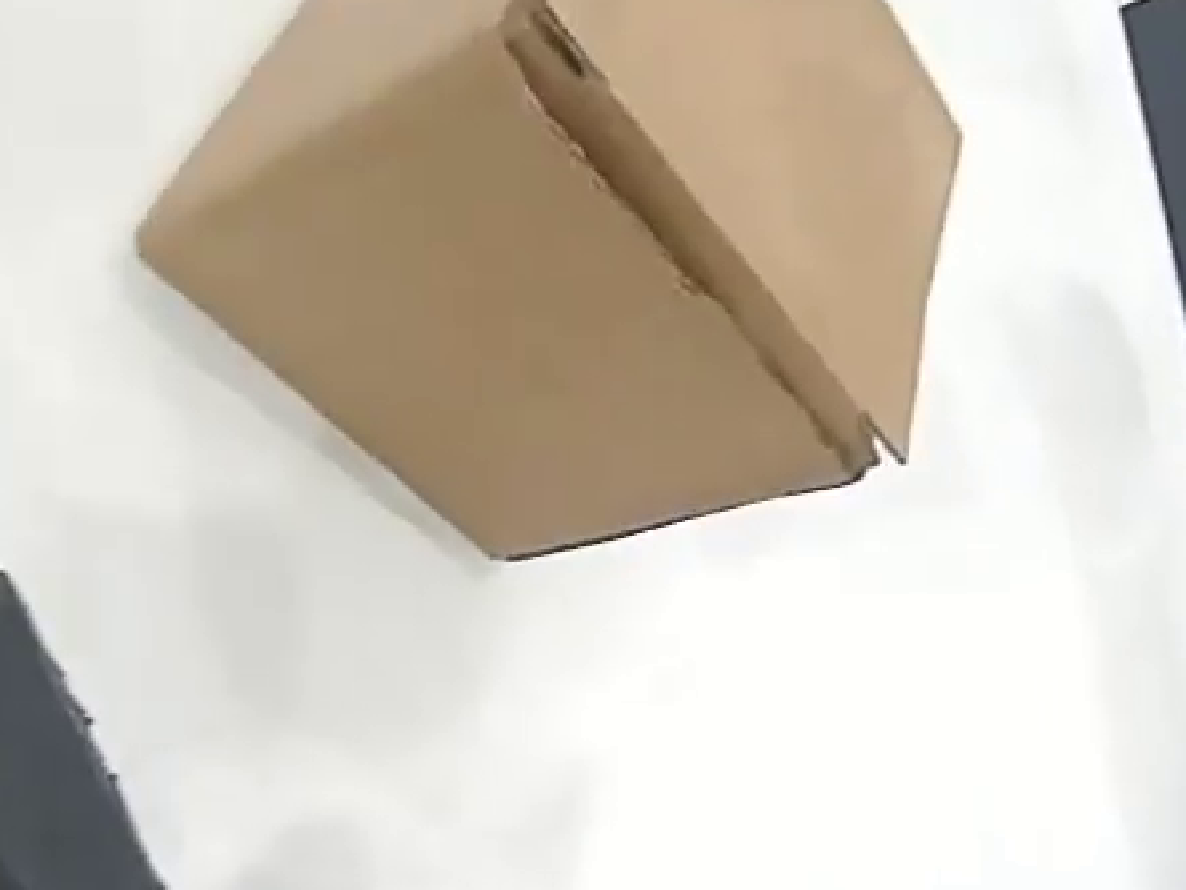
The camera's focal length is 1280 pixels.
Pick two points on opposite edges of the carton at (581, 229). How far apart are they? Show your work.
Physical span ≈ 11.4 cm
Edge pixels: (319, 417), (892, 8)
Apparent span = √((892 - 319)² + (417 - 8)²) = 704 px
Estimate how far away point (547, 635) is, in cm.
24.8
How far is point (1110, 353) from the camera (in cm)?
49.4
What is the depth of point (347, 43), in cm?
17.9
